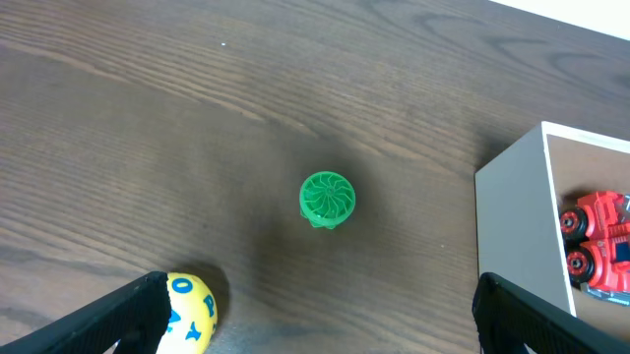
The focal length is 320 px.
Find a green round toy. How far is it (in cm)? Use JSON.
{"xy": [327, 192], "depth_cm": 29.5}
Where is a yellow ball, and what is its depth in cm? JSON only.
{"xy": [191, 328], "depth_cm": 20.5}
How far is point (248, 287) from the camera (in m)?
0.274
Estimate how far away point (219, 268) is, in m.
0.277
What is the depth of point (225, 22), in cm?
41.0
